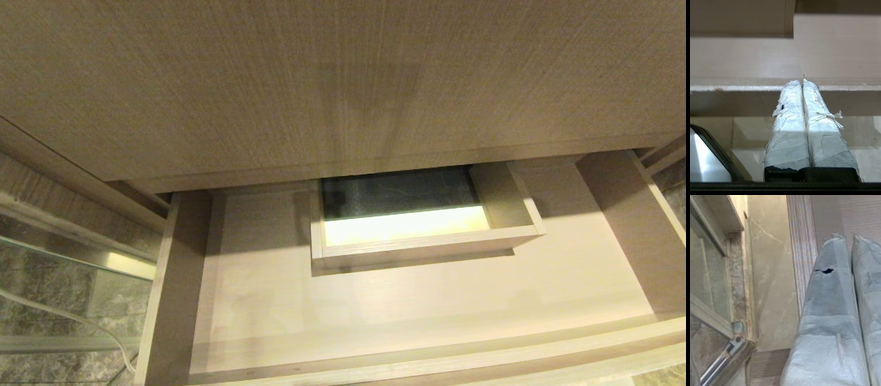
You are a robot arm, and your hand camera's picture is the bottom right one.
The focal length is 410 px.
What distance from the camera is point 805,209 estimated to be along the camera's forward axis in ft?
0.925

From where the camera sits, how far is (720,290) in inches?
23.46

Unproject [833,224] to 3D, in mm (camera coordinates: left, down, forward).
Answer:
(-48, -67, 408)

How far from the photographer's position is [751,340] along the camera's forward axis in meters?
0.610

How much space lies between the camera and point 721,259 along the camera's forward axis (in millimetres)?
627

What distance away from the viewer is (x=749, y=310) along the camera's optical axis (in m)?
0.625

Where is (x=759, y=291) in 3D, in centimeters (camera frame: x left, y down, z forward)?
(4.1, 0.1, 66.7)

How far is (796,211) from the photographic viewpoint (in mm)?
281

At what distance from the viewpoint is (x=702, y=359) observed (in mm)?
604

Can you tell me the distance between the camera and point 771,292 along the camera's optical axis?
66.6cm

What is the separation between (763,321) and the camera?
0.654 m

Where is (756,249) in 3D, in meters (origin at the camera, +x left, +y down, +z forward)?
(0.048, -0.070, 0.689)

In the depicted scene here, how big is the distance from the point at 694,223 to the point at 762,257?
20.2cm
